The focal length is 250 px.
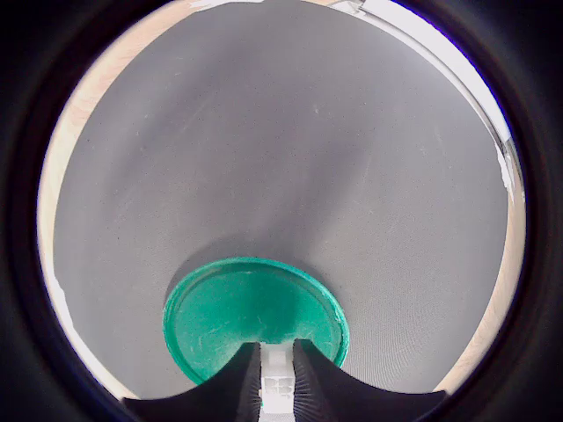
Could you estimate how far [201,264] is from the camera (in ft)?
0.333

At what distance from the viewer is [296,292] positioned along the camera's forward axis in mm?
102

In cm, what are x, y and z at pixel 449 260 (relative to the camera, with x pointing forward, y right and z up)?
(11.0, 9.9, -2.6)

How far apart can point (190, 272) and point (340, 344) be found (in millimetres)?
78

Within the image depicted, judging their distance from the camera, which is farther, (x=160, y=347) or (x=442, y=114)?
(x=442, y=114)

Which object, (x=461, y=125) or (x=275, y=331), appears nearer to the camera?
(x=275, y=331)

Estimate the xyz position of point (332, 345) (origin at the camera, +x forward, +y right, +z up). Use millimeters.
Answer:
(101, 23, -60)

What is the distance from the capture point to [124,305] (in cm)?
9.5

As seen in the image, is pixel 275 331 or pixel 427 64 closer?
pixel 275 331

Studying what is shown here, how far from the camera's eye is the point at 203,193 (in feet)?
0.339

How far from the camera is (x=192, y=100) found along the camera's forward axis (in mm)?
106

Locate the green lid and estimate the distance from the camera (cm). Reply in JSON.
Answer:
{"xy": [237, 308], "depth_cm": 10.0}

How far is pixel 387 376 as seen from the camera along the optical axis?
10.3 cm

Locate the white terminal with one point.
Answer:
[276,374]

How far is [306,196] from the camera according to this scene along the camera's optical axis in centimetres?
10.6

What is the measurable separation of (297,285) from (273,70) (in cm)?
10.9

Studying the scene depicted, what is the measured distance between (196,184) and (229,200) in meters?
0.017

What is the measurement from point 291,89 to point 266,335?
11.9 cm

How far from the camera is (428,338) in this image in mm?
106
